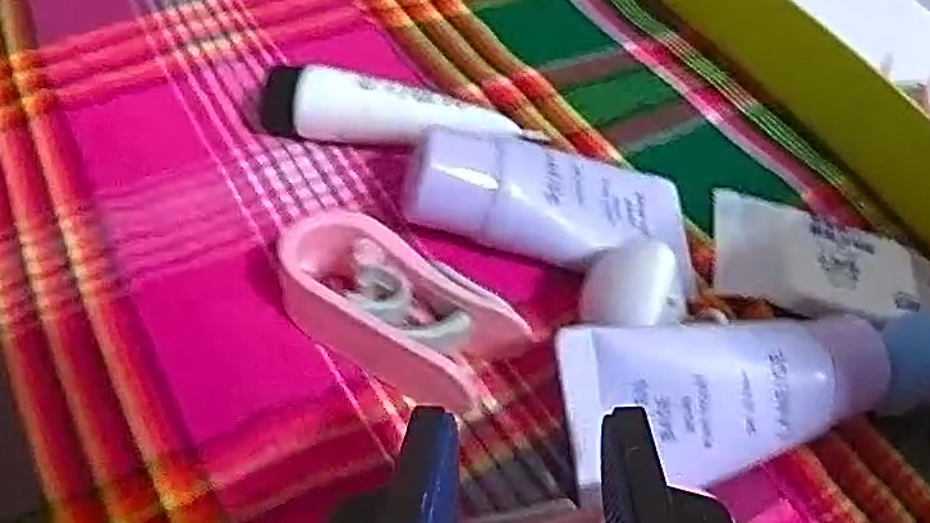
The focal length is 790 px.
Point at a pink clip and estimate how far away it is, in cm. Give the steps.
Location: (325, 249)
Edge pixels: (360, 365), (426, 259)
Span in the image = √((426 - 360)² + (365 - 259)²) = 125 px
Real span ≈ 2.4 cm
Distance from the camera = focal length × real span / span in the image = 790 × 2.4 / 125 = 15.2 cm
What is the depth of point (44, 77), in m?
0.19
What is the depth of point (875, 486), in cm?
15.7
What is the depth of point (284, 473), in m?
0.13
